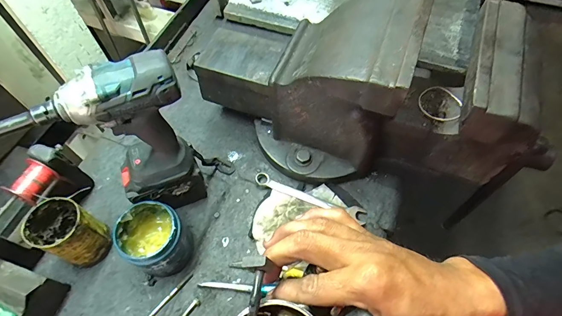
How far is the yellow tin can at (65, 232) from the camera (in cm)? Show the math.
Edges: (27, 214), (110, 249)
Real span ≈ 13.8 cm
Span in pixels = √((110 − 27)² + (249 − 214)²) = 90 px
Focal length ≈ 340 px
Depth = focal length × real span ÷ span in pixels = 340 × 13.8 ÷ 90 = 52.1 cm
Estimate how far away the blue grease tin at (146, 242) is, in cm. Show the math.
Edges: (112, 238), (193, 238)
Real span ≈ 12.4 cm
Span in pixels = 193 − 112 = 81 px
Depth = focal length × real span ÷ span in pixels = 340 × 12.4 ÷ 81 = 52.0 cm
